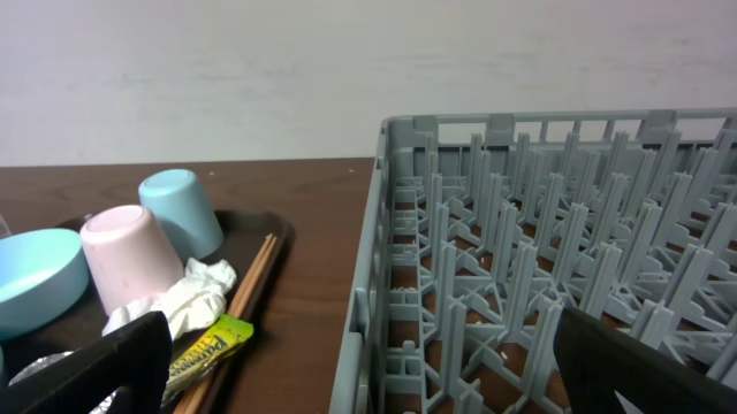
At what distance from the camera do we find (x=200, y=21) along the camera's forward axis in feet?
1.741

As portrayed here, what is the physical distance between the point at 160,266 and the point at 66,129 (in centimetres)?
48.0

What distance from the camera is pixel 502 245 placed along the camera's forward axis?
0.307 metres

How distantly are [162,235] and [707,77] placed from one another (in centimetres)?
72.2

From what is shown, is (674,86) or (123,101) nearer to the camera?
(674,86)

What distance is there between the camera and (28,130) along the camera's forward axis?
63.7 cm

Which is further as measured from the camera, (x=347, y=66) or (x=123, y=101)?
(x=123, y=101)

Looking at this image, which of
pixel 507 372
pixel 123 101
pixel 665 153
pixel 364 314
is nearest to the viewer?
pixel 364 314

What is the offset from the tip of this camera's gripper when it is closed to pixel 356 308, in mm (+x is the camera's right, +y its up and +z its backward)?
(-4, -20, -104)

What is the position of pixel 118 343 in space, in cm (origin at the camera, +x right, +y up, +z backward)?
(-4.9, -2.7, -7.3)

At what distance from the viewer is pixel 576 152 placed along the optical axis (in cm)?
44.2

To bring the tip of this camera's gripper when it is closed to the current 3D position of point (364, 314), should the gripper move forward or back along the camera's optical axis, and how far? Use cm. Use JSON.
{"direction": "forward", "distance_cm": 10.6}

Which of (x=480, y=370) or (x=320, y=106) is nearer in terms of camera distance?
(x=480, y=370)

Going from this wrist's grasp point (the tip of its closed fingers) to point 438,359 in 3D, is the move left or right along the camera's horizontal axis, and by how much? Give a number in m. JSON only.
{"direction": "right", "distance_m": 0.052}

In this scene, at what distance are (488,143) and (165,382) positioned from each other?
0.446 metres

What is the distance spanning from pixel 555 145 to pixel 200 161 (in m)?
0.551

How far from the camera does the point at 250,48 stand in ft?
1.791

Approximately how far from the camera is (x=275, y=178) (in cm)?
56.6

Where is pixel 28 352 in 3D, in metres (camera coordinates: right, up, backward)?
(-0.279, -0.122, -0.306)

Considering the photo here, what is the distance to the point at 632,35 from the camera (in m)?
0.502

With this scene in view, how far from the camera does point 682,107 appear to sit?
54.4 cm

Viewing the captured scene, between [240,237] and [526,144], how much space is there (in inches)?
14.11

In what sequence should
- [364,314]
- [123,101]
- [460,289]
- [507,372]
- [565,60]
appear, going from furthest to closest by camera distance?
[123,101] > [565,60] > [460,289] > [507,372] > [364,314]

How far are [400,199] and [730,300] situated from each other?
0.310 metres

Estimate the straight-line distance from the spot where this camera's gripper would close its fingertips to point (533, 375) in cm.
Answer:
19.6

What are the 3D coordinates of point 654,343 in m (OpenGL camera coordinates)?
(0.196, -0.094, -0.251)

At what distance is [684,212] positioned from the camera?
0.401 meters
